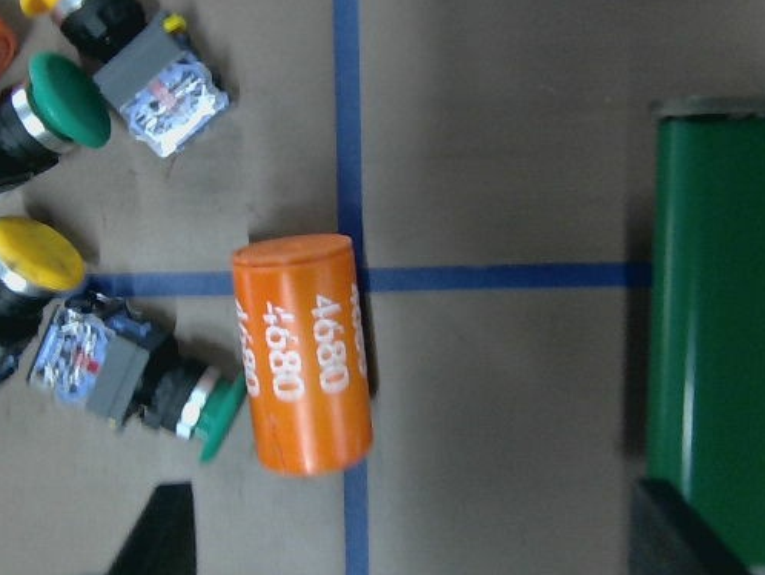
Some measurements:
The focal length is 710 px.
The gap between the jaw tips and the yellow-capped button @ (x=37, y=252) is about 17.4 centimetres.
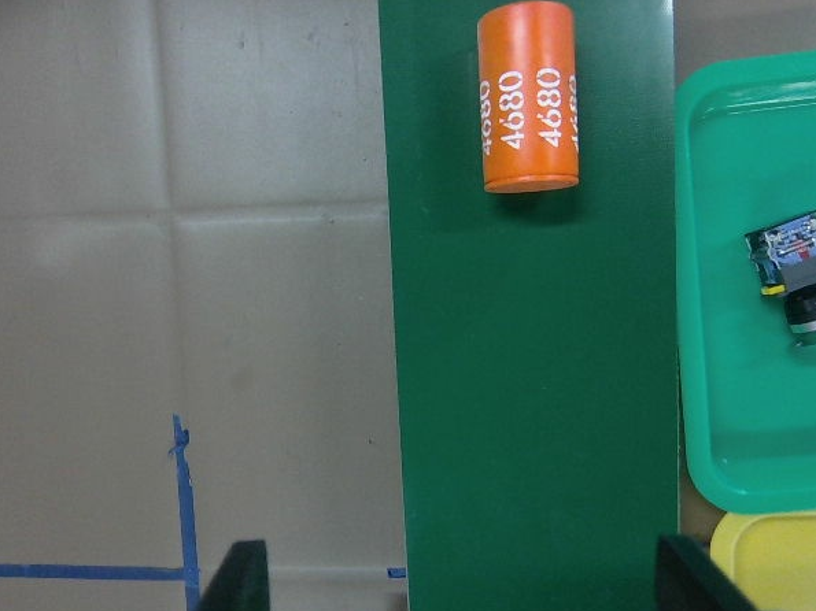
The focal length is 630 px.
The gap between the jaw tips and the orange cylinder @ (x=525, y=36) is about 23.1 centimetres.
